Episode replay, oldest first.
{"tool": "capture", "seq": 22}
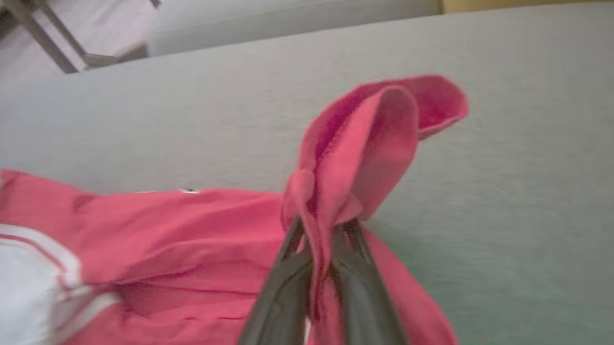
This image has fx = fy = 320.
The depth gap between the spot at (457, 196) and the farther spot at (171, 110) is 14.0 cm.
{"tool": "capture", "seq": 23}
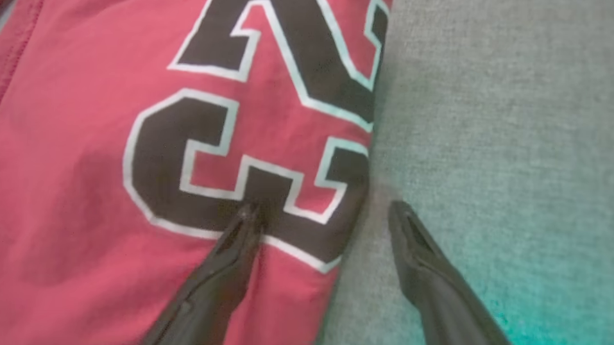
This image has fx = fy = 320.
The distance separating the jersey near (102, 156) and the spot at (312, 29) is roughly 7.4 cm.
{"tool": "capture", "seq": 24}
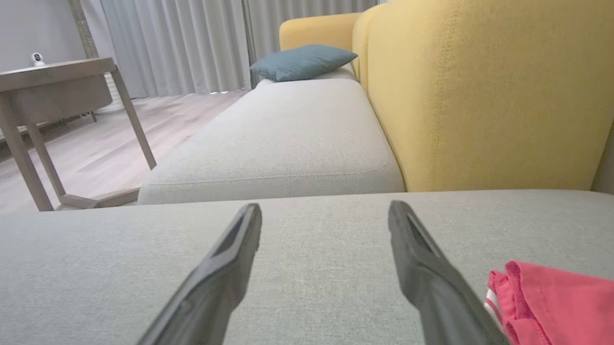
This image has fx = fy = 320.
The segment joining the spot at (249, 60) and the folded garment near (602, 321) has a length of 387.9 cm.
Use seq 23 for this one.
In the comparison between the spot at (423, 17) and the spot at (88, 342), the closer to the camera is the spot at (88, 342).
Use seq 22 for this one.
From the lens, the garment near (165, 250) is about 20.8 cm away.
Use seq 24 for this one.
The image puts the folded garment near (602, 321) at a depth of 18.6 cm.
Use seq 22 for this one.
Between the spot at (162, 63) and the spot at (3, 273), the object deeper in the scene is the spot at (162, 63).
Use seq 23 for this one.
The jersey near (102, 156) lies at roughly 9.9 cm from the camera.
